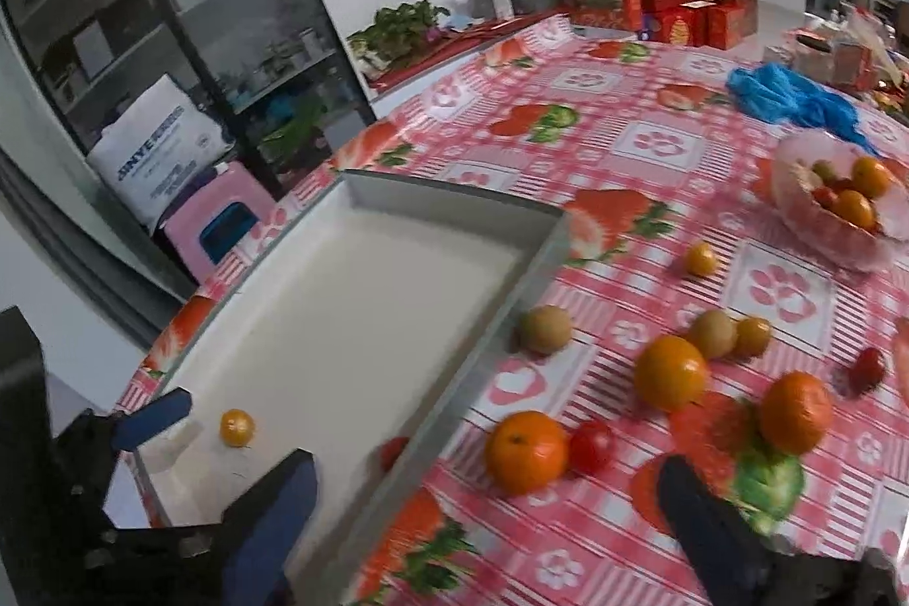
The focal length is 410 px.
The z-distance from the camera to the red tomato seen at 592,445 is 17 cm.
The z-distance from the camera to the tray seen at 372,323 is 26 cm.
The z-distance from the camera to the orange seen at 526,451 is 16 cm.
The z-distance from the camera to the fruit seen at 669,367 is 17 cm.
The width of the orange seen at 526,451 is 4 cm.
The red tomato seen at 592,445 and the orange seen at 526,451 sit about 3 cm from each other.
